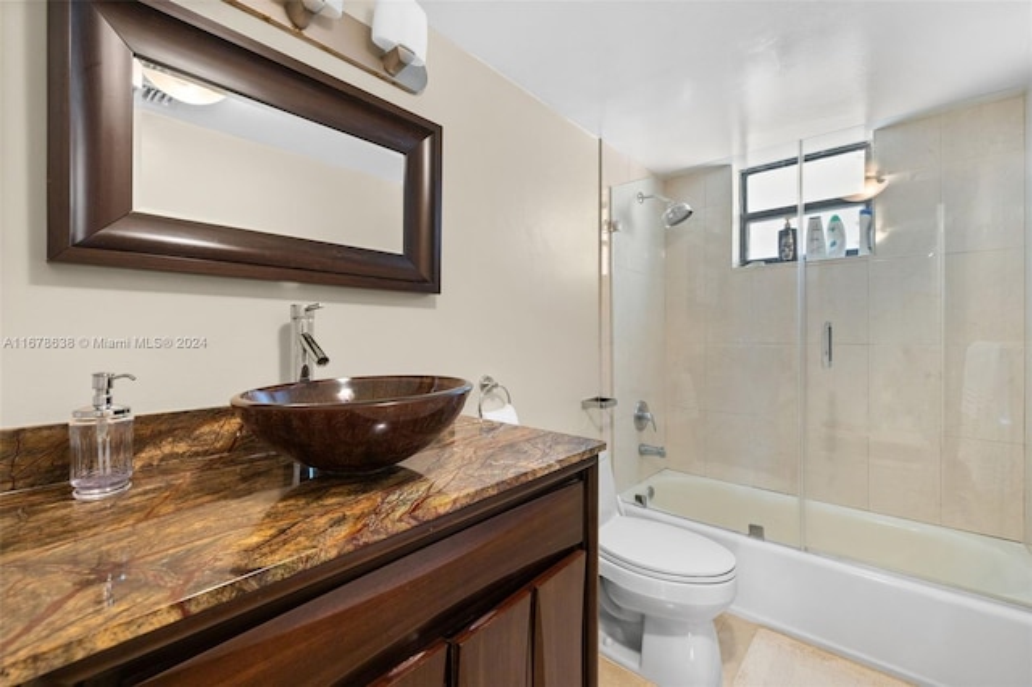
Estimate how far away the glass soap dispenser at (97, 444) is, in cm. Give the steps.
Opposite edges: (102, 371), (99, 499)
Physical size ≈ 20.2 cm
Size in the image = √((102 - 99)² + (499 - 371)²) = 128 px
Focal length ≈ 440 px
Distance = focal length · physical size / size in the image = 440 · 20.2 / 128 = 69.4 cm
